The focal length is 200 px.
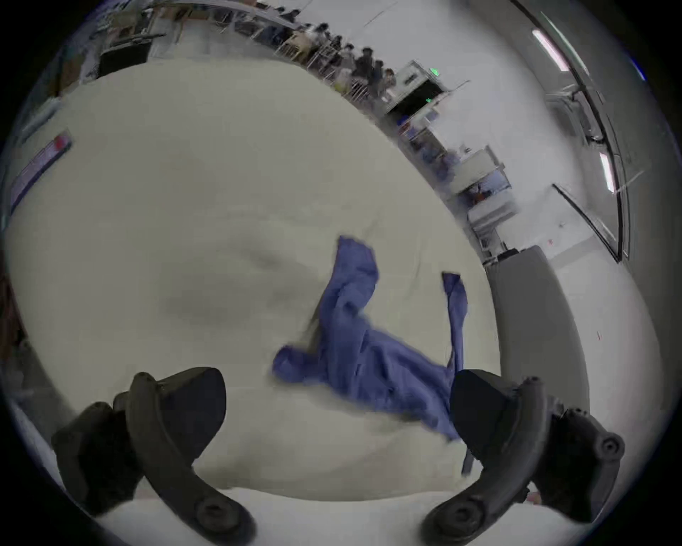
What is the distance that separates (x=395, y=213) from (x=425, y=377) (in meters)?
0.43

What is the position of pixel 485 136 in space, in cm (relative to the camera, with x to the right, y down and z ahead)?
(464.1, -440.4, 441.8)

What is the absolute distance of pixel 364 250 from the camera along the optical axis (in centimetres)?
38.1

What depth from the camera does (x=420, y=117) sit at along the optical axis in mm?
4754

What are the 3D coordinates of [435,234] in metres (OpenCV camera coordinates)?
(0.377, -0.156, 0.741)

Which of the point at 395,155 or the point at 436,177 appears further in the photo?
the point at 436,177

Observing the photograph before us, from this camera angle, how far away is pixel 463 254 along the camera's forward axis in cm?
98.0

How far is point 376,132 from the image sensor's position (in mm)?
919

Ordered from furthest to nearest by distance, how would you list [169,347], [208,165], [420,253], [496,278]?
[496,278], [420,253], [208,165], [169,347]

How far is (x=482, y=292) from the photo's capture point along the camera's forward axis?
3.213 ft

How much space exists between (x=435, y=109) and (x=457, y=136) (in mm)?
1137

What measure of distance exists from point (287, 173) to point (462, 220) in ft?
19.87

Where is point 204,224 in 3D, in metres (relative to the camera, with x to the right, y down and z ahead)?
(-0.170, -0.060, 0.212)

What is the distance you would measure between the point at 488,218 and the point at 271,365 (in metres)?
7.38

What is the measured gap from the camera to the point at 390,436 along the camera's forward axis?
256 millimetres

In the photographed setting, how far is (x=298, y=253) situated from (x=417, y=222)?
0.51m

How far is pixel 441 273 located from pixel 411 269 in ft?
0.67

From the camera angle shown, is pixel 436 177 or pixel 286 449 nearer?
pixel 286 449

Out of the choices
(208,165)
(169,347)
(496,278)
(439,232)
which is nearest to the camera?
(169,347)

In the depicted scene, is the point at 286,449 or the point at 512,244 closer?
the point at 286,449

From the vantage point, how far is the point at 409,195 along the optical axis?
72.5cm

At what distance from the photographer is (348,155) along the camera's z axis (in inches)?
21.09

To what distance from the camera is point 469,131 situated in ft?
14.91
